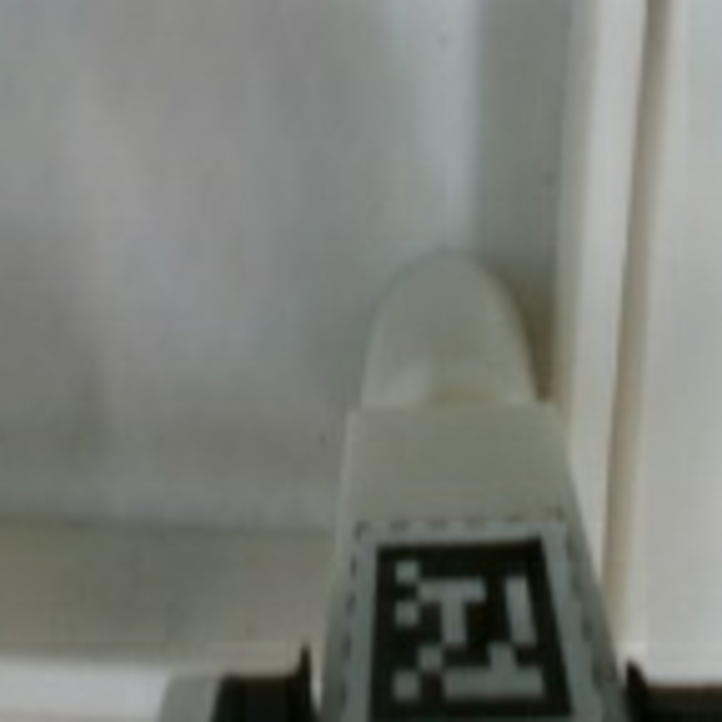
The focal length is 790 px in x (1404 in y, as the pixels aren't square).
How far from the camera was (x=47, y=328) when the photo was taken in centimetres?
15.6

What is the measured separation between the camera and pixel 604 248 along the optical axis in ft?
0.380

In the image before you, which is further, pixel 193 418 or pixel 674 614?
pixel 193 418

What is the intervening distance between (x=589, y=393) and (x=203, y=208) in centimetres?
7.2

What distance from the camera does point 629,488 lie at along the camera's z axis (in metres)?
0.126

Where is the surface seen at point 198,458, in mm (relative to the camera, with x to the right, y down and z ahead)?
(-32, 11, 160)

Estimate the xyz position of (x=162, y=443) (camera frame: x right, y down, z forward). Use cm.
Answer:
(-3.9, 0.9, 16.0)

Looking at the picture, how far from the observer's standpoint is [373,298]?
0.149 meters

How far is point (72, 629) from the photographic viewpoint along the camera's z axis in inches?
5.88

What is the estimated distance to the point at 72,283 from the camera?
0.504ft

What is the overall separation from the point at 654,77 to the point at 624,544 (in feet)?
0.144

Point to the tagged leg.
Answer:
(468,614)

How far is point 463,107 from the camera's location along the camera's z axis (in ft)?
0.455

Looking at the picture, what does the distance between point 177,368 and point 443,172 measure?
5.6 centimetres

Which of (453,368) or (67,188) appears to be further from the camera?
(67,188)

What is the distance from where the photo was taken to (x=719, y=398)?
120mm
